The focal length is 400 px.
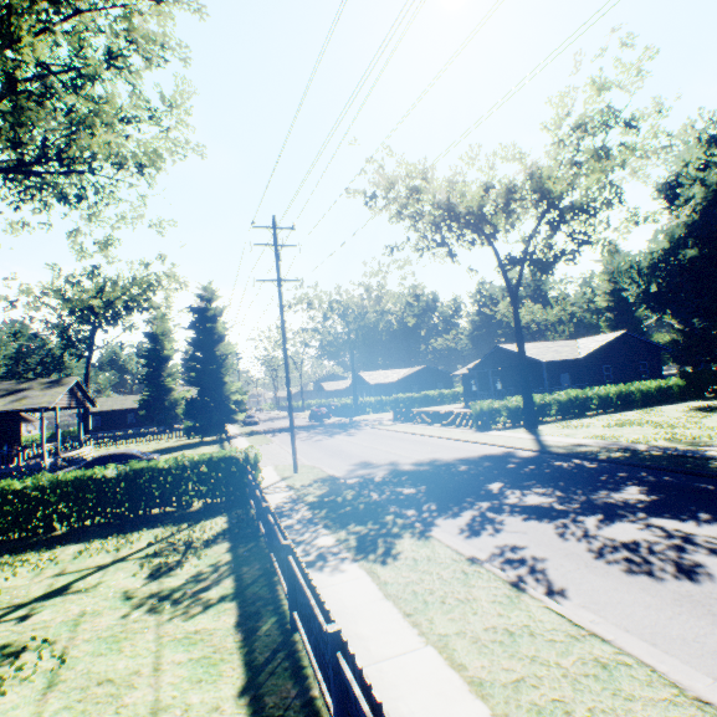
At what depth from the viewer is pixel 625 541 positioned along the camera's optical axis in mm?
7992

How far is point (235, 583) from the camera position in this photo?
7697 millimetres

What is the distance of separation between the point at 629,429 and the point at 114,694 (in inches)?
953

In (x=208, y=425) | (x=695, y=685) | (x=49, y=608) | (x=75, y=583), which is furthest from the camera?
(x=208, y=425)

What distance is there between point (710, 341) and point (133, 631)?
8127cm

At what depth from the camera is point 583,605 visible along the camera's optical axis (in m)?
5.98

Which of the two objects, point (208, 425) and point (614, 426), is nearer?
point (614, 426)

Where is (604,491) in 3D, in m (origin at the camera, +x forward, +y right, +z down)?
(11.29, 6.86, 3.72)

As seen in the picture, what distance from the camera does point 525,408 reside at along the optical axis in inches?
1005

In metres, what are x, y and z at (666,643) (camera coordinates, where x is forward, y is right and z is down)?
(5.03, 3.82, 3.54)

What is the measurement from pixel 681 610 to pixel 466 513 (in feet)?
17.0

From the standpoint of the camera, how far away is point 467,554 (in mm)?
7792

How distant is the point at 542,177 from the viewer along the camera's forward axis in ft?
93.3

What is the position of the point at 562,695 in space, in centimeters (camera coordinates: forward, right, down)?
(421, 213, 353)

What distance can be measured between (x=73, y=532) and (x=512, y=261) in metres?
24.8

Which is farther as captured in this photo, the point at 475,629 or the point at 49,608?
the point at 49,608

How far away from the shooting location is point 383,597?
6.51 meters

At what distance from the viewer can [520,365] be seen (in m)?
25.8

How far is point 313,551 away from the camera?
869cm

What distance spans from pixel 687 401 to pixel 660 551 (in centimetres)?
3228

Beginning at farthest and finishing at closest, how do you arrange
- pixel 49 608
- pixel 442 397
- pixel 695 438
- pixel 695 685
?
pixel 442 397 > pixel 695 438 > pixel 49 608 > pixel 695 685

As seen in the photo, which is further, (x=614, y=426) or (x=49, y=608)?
(x=614, y=426)

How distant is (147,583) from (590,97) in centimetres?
2997
